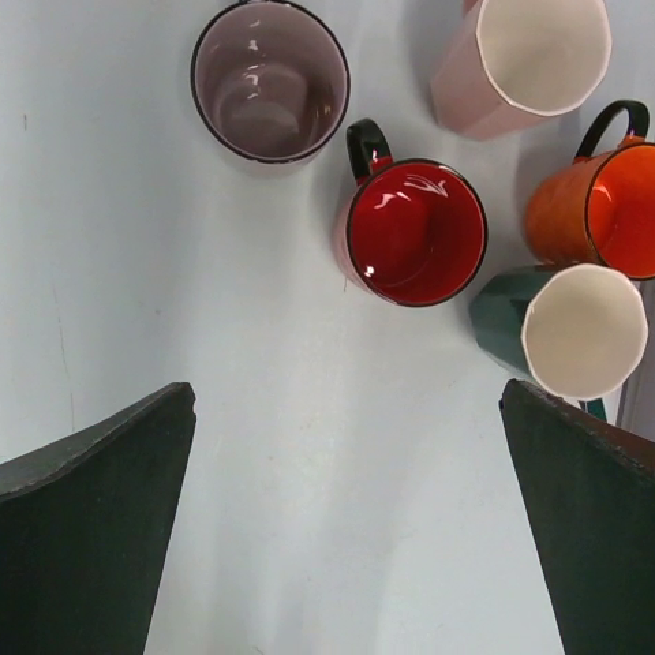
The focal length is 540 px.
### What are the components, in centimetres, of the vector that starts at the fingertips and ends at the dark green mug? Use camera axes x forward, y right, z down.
[19.7, 14.2, -1.9]

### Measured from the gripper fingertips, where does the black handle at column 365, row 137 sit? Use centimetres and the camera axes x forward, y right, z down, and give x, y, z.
[17.1, 0.9, -13.4]

